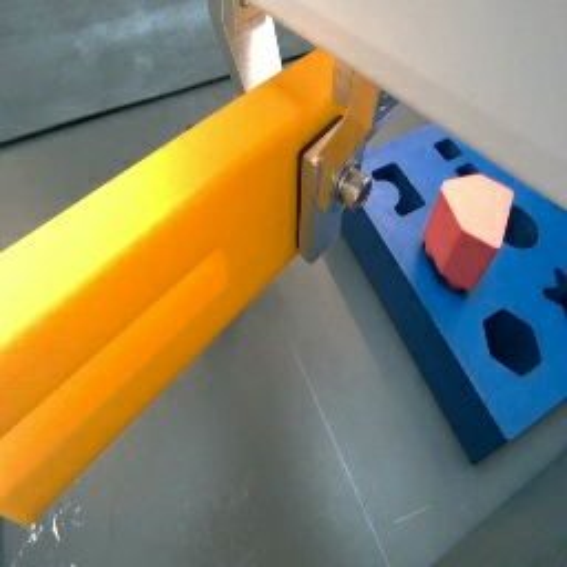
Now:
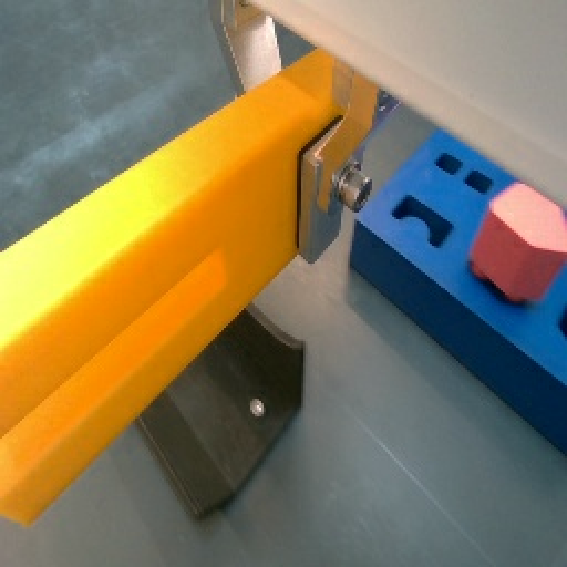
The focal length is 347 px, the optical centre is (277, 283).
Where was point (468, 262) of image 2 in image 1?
[422, 239]
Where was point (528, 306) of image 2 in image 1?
[463, 295]
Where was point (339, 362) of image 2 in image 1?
[289, 288]
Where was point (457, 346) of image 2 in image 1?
[396, 315]
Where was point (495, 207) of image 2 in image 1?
[445, 186]
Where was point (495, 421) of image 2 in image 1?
[409, 392]
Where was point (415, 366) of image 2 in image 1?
[354, 318]
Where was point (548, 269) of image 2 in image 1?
[478, 260]
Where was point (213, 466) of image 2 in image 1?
hidden
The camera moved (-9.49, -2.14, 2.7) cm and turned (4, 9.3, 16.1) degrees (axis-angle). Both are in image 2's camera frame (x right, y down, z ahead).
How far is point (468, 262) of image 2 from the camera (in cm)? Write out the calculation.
Match in image 1: (422, 239)
Lens distortion: small, but non-square pixels can throw off triangulation
Estimated depth: about 29.5 cm
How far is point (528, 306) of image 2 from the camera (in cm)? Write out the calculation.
Match in image 1: (463, 295)
Lens distortion: small
With the camera's turn undone = (463, 295) rotated by (-4, -9.3, -16.1) degrees = (396, 276)
Disparity in x = 396 - 528 = -132 px
Pixels from centre = 396 - 277 = 119 px
Depth = (focal length * move right - pixels from centre * move ahead) / disparity = (347 * (-9.49) - 119 * 2.7) / (-132) = (-3293.03 - 321.3) / (-132) = -3614.33 / (-132) = 27.4 cm
